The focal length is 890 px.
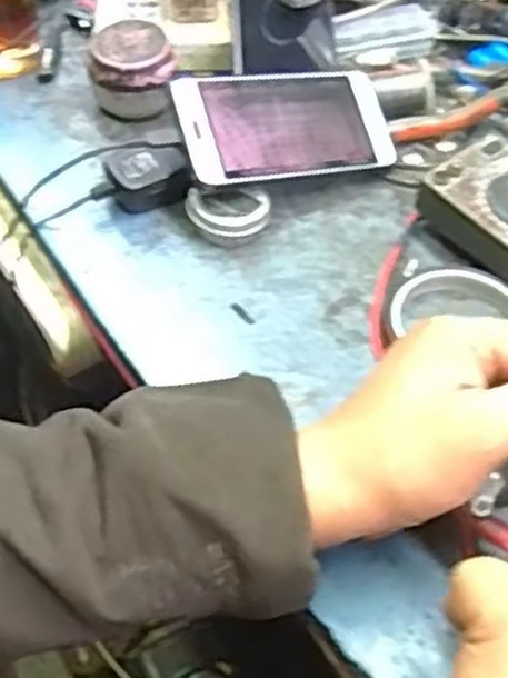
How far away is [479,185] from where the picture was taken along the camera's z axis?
54.7 centimetres

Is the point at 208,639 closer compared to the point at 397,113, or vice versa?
the point at 397,113

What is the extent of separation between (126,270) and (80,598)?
22.2 centimetres

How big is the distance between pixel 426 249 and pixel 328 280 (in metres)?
0.073

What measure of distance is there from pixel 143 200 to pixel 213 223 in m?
0.051

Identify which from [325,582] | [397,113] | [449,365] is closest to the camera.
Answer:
[449,365]

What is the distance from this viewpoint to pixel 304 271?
1.810 feet

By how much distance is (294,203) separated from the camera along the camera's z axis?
23.32 inches

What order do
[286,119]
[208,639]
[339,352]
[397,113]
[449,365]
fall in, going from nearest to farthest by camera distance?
[449,365], [339,352], [286,119], [397,113], [208,639]

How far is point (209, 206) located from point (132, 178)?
5.4cm

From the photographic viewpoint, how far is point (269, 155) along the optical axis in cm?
56.2

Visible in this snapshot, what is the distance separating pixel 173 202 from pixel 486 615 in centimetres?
34.2

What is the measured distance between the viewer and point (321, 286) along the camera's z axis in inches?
21.43

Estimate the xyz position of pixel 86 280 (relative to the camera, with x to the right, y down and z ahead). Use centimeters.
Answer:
(-10.2, -3.6, 53.5)

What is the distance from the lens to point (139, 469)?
377 millimetres

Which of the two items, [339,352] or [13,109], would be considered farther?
[13,109]

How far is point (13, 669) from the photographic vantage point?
1.178 m

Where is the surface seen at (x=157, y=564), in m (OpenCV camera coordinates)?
(-0.040, 0.092, 0.380)

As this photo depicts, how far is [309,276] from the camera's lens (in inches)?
21.64

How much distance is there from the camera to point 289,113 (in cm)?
57.6

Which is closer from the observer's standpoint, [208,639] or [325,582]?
[325,582]

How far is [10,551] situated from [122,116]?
0.356 metres

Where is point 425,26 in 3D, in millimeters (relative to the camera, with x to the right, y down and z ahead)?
(136, -250, 686)
